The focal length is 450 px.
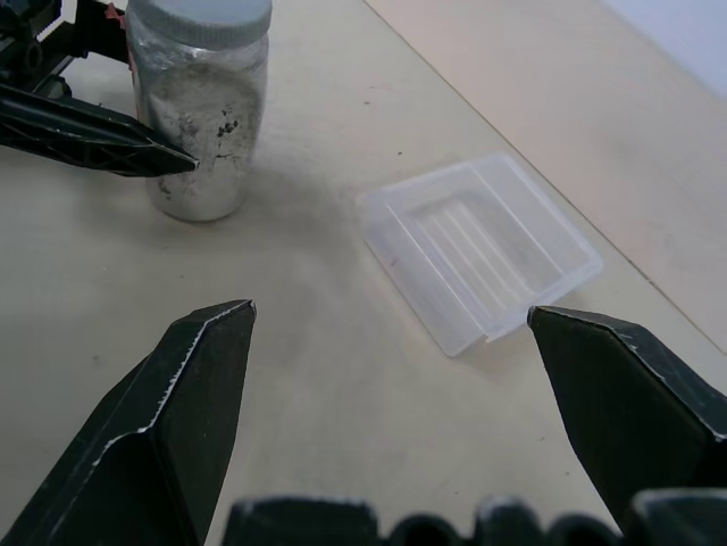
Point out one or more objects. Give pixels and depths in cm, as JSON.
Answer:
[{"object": "box", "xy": [477, 249], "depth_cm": 26.8}]

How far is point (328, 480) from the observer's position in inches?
6.79

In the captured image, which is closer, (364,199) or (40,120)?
(40,120)

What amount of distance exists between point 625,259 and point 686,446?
28.3 cm

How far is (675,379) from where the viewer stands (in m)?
0.065

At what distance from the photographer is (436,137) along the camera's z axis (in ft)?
1.053

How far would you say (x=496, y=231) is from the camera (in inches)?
11.10

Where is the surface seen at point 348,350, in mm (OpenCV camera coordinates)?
(-5, 37, 208)

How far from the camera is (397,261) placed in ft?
0.804

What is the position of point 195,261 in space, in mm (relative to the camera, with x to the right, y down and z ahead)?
(-75, -5, 207)

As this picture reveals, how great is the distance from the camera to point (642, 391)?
0.068 metres

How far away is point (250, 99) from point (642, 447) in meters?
0.176

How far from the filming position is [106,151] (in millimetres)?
175

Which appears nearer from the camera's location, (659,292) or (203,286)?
(203,286)

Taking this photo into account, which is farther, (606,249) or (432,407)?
(606,249)

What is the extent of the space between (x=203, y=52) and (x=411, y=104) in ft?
0.674

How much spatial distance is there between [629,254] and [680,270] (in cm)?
4.4

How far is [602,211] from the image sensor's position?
12.96 inches
